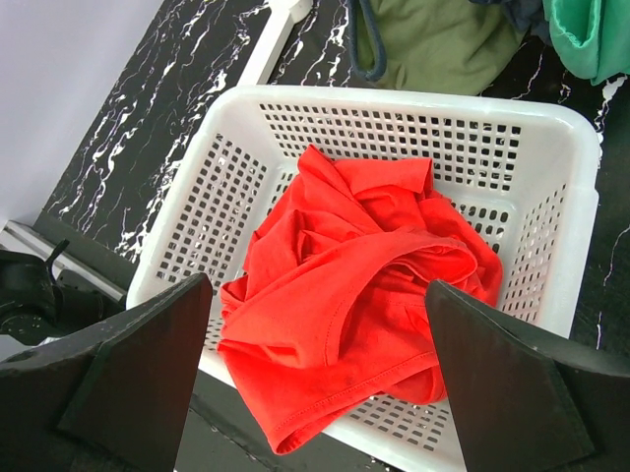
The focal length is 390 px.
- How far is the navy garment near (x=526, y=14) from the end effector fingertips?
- 38.4 centimeters
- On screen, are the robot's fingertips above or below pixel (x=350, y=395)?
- above
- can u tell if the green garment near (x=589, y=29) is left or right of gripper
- right
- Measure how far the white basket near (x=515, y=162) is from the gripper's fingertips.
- 24.9 centimeters
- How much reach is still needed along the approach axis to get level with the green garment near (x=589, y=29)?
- 17.5 centimeters
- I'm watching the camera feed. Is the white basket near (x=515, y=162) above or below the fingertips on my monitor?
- above
